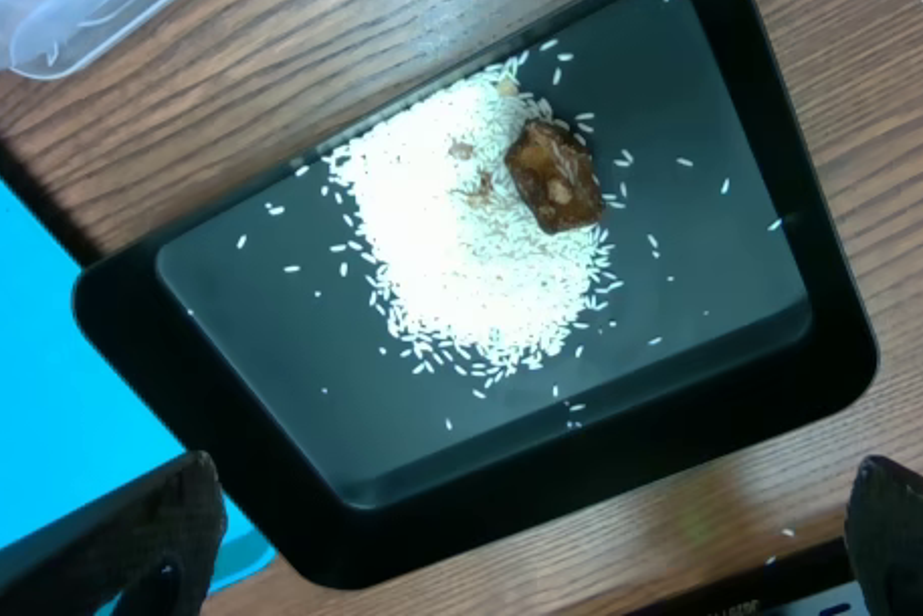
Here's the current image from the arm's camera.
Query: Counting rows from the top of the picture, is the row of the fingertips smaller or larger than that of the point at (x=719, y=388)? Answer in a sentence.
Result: The row number is larger for the fingertips.
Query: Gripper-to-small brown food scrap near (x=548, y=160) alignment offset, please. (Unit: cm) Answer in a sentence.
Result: The planar move that aligns the end effector with the small brown food scrap near (x=548, y=160) is 0.5 cm right and 0.1 cm up.
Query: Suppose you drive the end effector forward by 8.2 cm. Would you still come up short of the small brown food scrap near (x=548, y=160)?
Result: Yes
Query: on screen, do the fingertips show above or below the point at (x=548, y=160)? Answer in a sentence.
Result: The fingertips appear below the point at (x=548, y=160) in the shot.
